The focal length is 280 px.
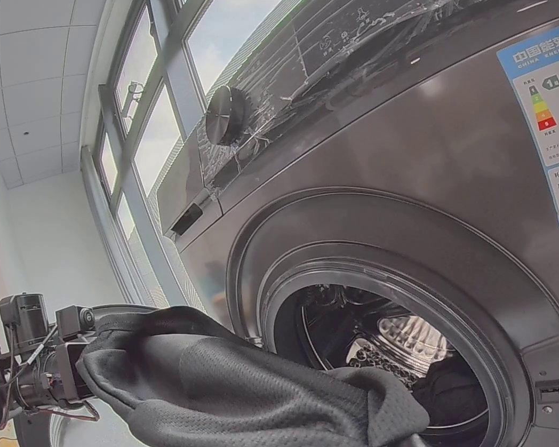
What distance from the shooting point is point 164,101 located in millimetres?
1848

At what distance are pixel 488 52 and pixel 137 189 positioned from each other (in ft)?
9.547

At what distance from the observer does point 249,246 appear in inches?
13.35

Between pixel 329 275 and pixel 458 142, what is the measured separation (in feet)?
0.526

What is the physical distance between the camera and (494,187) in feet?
0.427

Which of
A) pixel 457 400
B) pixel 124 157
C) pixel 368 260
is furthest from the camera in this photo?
pixel 124 157

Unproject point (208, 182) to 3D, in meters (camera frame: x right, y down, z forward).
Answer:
(-0.084, -0.048, 0.335)

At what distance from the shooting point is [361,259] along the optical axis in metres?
0.229

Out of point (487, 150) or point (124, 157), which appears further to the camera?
point (124, 157)

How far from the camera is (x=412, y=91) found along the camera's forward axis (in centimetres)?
15.3

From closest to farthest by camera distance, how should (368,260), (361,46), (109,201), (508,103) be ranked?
(508,103) → (361,46) → (368,260) → (109,201)

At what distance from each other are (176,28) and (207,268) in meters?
1.738

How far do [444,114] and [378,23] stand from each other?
0.073 m

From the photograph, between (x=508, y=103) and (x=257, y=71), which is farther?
(x=257, y=71)

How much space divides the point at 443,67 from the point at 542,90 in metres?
0.059

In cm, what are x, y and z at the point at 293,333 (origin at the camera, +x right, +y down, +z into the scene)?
(1.6, 16.3, 39.9)

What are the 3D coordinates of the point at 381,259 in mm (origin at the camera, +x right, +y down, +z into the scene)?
(82, 29, 215)

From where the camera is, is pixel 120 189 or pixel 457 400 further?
pixel 120 189

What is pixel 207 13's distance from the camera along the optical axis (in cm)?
138.6

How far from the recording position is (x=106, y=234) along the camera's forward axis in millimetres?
3189

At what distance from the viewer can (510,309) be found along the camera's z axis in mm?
141

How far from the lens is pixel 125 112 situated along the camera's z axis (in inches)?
91.75

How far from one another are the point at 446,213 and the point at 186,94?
1646mm
